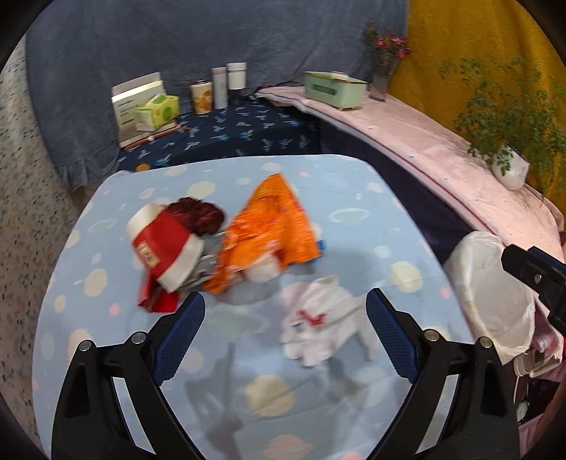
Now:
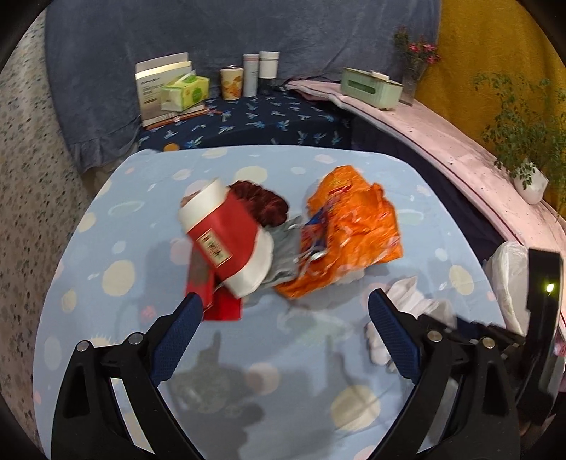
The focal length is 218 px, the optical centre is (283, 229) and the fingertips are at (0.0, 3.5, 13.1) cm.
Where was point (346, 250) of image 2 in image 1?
[233, 254]
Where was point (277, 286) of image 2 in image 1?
[201, 284]
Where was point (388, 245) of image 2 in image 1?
[270, 248]
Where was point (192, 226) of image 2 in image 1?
[133, 239]
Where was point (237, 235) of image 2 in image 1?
[167, 244]
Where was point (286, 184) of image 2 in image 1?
[229, 195]
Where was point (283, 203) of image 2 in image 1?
[218, 214]
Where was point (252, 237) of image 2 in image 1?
[181, 244]
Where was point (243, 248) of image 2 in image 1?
[171, 254]
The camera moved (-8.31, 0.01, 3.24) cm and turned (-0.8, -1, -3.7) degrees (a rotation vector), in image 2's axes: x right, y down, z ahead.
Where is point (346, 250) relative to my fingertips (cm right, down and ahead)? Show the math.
In image 1: (233, 254)
Lens distortion: small
Corrected for the turn = (233, 254) rotated by (0.8, 1, 3.7) degrees = (236, 248)
Shift in x = 236 - 346 = -110 px
Pixels from centre = 236 - 283 = -47 px
Depth = (focal length * move right - pixels from centre * move ahead) / shift = (218 * (-8.31) - (-47) * 3.24) / (-110) = (-1811.58 - (-152.28)) / (-110) = -1659.3 / (-110) = 15.1 cm
Right of the camera = (x - centre x) * depth / focal length = (346 - 283) * 15.1 / 218 = 4.4 cm
Down from the camera = (y - centre y) * depth / focal length = (250 - 229) * 15.1 / 218 = 1.5 cm
From the fingertips = (right, down, depth) - fingertips = (4.4, 1.5, 15.1) - (0.0, 3.5, 13.1) = (4.4, -2.0, 2.0) cm
Would the fingertips close on that exact spot? no
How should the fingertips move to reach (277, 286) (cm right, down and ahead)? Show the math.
In image 1: (201, 284)
Lens distortion: too large to triangulate
Estimated depth ~ 19.2 cm
Right of the camera = (x - centre x) * depth / focal length = (277 - 283) * 19.2 / 218 = -0.5 cm
Down from the camera = (y - centre y) * depth / focal length = (286 - 229) * 19.2 / 218 = 5.0 cm
From the fingertips = (right, down, depth) - fingertips = (-0.5, 5.0, 19.2) - (0.0, 3.5, 13.1) = (-0.5, 1.5, 6.1) cm
Would the fingertips close on that exact spot? no
